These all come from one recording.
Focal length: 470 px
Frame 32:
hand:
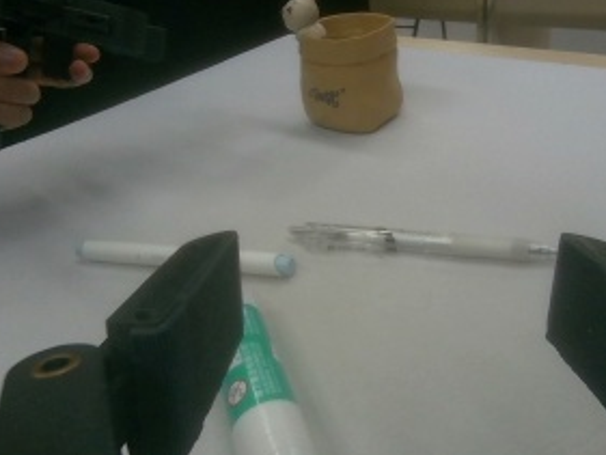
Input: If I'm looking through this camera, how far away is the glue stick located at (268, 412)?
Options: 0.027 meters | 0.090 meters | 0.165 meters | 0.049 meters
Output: 0.165 meters
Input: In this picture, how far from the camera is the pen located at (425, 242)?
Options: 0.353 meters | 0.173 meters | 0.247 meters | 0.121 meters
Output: 0.247 meters
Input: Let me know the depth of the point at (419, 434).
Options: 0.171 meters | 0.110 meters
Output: 0.171 meters
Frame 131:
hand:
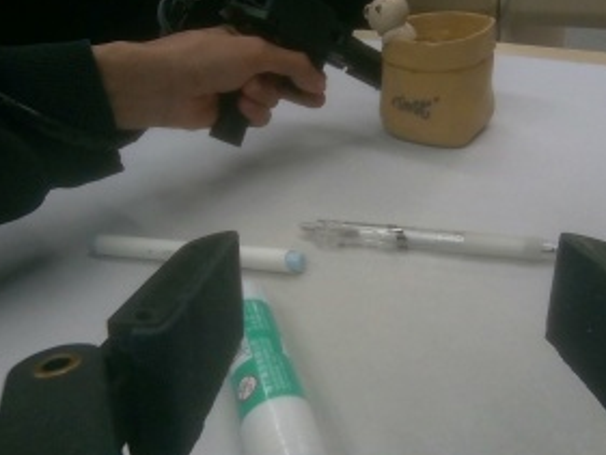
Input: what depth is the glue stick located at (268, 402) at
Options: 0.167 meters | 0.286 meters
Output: 0.167 meters
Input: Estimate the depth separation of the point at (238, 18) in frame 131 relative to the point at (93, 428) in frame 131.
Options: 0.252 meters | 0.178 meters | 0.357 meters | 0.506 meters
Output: 0.252 meters
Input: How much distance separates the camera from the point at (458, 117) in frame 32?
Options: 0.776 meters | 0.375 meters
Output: 0.375 meters
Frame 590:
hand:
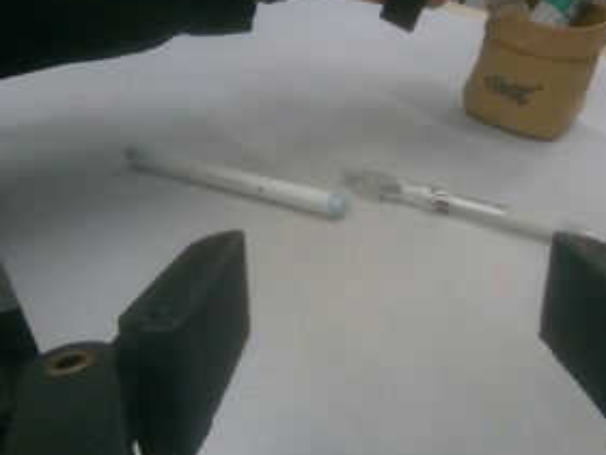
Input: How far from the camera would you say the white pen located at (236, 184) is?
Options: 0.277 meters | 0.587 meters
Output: 0.277 meters
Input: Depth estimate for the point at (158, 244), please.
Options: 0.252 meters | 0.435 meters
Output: 0.252 meters
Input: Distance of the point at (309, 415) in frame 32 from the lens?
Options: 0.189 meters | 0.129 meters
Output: 0.189 meters
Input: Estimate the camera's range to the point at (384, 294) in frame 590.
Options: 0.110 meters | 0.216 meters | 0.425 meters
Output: 0.216 meters
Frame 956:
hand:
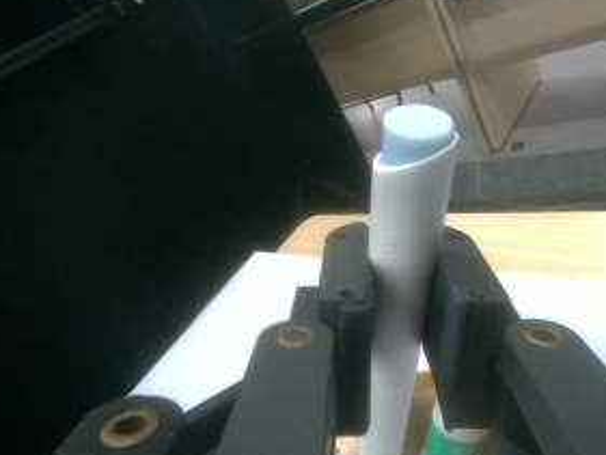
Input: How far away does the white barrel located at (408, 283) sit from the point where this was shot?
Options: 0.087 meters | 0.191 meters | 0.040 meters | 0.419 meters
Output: 0.087 meters
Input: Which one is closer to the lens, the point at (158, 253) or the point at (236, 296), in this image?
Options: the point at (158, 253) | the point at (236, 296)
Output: the point at (236, 296)
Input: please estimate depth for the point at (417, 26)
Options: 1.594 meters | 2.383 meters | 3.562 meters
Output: 1.594 meters
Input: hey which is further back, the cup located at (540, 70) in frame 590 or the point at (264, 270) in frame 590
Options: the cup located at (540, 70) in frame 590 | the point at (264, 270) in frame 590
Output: the cup located at (540, 70) in frame 590
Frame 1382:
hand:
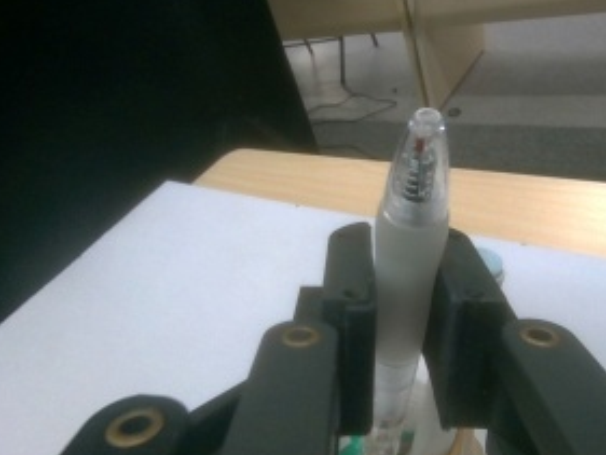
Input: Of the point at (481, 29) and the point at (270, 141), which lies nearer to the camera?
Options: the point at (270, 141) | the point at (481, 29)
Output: the point at (270, 141)
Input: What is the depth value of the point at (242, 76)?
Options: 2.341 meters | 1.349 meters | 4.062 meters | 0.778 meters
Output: 1.349 meters
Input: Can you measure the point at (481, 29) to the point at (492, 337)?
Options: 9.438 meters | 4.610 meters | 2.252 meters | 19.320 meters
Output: 2.252 meters
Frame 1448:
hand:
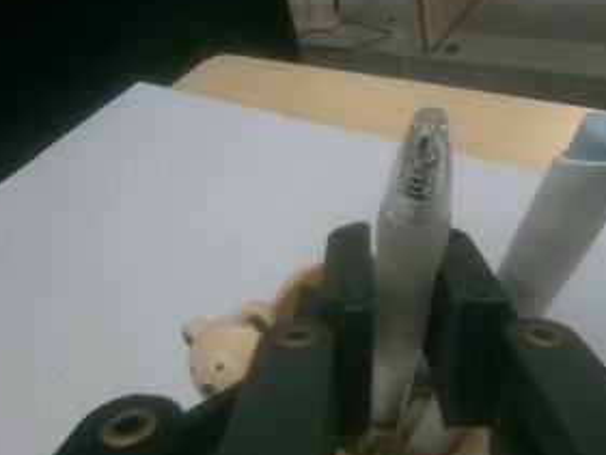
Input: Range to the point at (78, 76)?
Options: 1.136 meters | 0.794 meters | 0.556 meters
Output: 1.136 meters
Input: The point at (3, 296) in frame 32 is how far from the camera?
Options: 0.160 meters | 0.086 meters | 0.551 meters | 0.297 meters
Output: 0.297 meters
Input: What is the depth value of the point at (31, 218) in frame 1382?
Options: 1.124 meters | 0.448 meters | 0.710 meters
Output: 1.124 meters
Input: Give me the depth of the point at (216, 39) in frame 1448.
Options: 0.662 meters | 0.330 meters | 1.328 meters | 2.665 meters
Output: 1.328 meters
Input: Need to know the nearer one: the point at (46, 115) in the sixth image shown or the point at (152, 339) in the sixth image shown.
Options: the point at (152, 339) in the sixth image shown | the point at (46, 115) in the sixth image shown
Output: the point at (152, 339) in the sixth image shown
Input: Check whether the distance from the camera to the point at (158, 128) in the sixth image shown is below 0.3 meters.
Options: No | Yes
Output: No
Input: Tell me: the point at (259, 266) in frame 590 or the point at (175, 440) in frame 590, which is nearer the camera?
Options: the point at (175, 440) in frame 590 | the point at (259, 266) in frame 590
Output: the point at (175, 440) in frame 590
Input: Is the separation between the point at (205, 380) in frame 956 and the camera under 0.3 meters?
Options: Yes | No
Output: No
